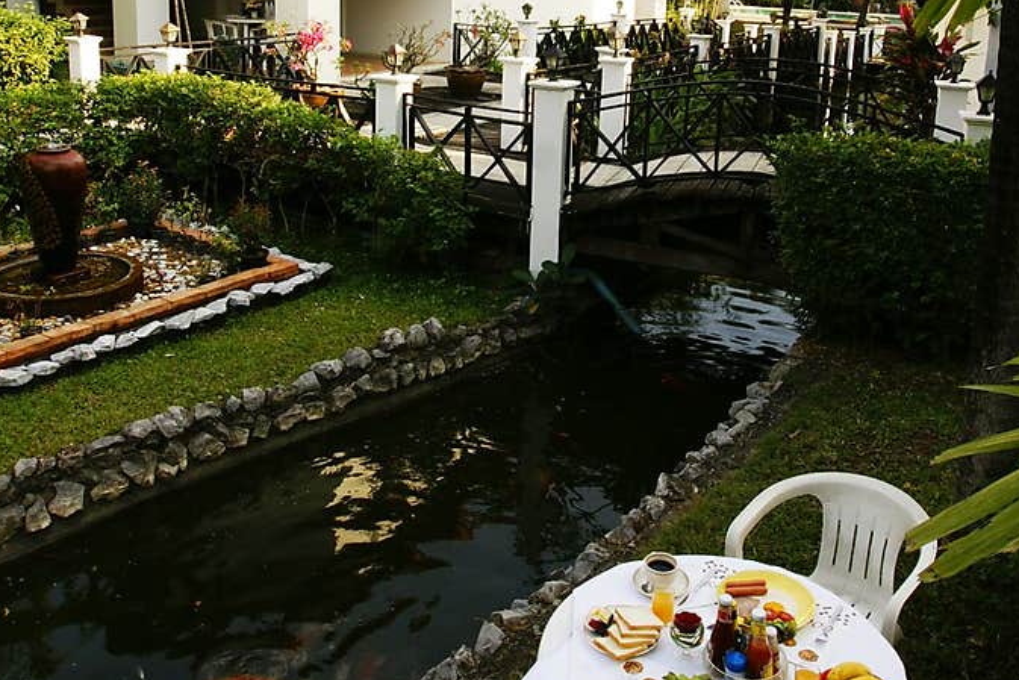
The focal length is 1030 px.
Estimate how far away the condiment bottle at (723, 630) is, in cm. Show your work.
Edge pixels: (731, 599), (711, 669)
Real span ≈ 25.1 cm
Span in pixels = √((731 - 711)² + (669 - 599)²) = 73 px
Depth = focal length × real span / span in pixels = 1030 × 25.1 / 73 = 354.2 cm
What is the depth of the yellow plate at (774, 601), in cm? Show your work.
Edge pixels: (725, 574), (813, 620)
Real span ≈ 38.7 cm
Span in pixels = √((813 - 725)² + (620 - 574)²) = 99 px
Depth = focal length × real span / span in pixels = 1030 × 38.7 / 99 = 402.6 cm
